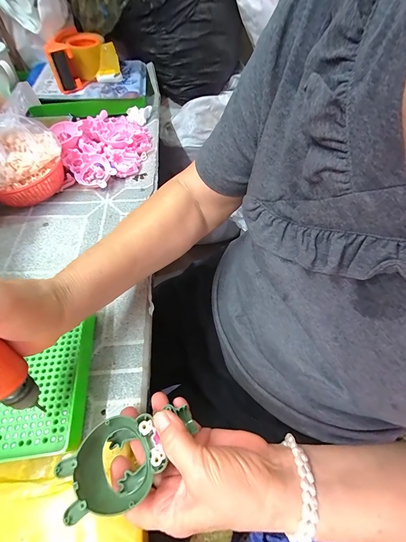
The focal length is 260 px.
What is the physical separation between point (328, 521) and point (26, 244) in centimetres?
45.1

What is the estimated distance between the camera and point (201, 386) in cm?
40.0

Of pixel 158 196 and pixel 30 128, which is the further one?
pixel 30 128

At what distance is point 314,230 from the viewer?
224 millimetres

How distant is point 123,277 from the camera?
0.839 feet

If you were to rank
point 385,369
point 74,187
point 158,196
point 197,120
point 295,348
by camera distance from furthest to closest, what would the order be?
point 197,120, point 74,187, point 158,196, point 295,348, point 385,369

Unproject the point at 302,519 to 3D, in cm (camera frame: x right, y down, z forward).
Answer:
(6.8, 17.0, 17.9)

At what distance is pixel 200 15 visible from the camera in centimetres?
58.1

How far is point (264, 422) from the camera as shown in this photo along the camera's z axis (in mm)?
349

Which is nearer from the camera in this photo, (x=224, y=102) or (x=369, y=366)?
(x=369, y=366)

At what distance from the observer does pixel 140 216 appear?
30.7 cm

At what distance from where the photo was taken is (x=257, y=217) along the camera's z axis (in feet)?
0.885

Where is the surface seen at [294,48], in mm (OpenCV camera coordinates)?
(69, -168, 197)

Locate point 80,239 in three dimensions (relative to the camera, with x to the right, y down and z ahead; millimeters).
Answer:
(-184, -47, 392)

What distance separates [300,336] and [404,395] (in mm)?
103

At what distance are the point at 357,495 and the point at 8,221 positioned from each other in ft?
1.714

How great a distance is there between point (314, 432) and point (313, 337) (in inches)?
6.38

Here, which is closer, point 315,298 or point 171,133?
point 315,298

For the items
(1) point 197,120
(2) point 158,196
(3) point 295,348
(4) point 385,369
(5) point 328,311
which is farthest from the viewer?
(1) point 197,120

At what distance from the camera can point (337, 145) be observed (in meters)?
0.186

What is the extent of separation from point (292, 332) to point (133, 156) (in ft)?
1.333

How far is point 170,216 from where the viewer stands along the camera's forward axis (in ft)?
0.988

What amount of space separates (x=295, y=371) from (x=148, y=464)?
0.164 m
